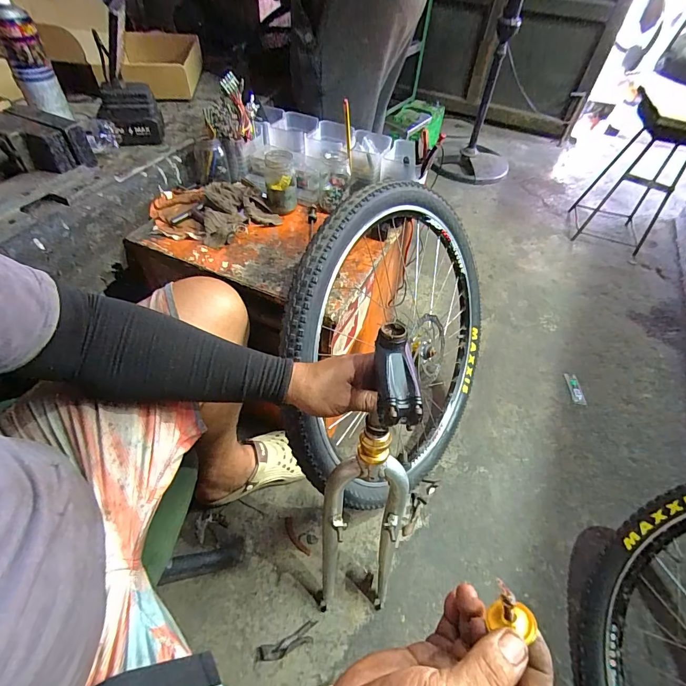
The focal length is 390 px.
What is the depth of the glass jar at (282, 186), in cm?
76.8
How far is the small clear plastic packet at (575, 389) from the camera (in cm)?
113.8
